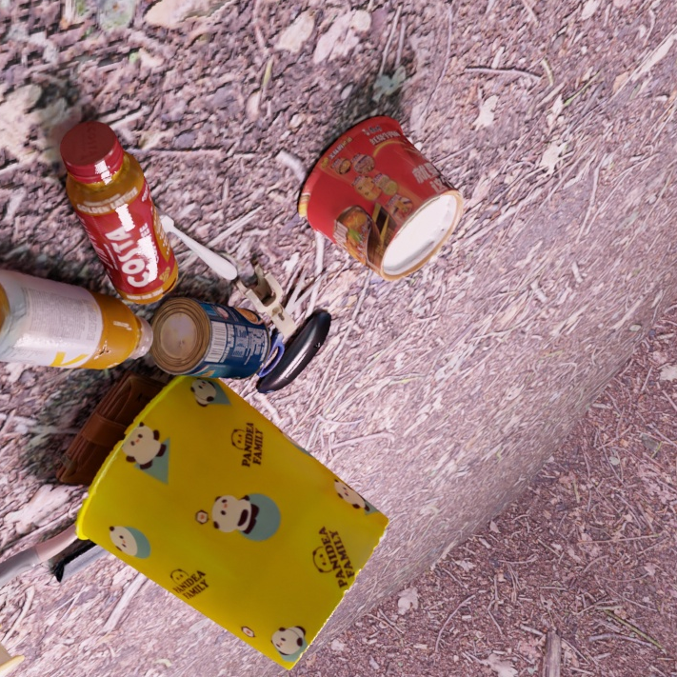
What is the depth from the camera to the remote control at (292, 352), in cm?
109.0
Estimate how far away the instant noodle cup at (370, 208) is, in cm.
86.0
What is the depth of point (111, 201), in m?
0.633
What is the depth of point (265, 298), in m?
0.900
